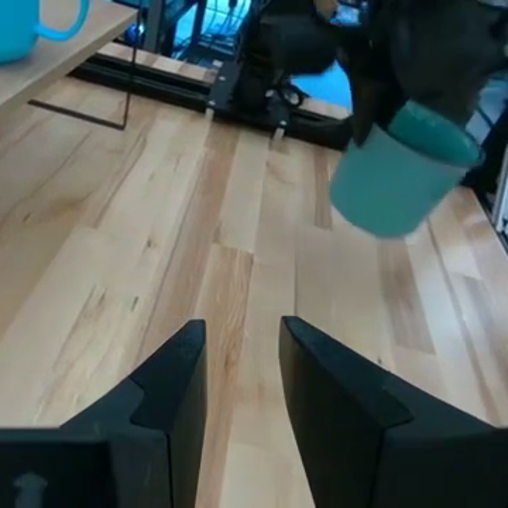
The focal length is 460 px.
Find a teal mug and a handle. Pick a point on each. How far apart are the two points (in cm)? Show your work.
Teal mug: at (397, 175), depth ≈ 39.2 cm
Handle: at (51, 34), depth ≈ 32.5 cm
Difference in the image plane ≈ 29.0 cm
Depth difference = 39.2 - 32.5 = 6.7 cm
Total distance = sqrt(difference in the image plane^2 + depth difference^2) = sqrt(29.0^2 + 6.7^2) = 29.8 cm
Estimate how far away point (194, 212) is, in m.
0.495
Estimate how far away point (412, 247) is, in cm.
53.4
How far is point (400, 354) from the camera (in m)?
0.402
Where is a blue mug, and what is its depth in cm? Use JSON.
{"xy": [14, 28], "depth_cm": 30.8}
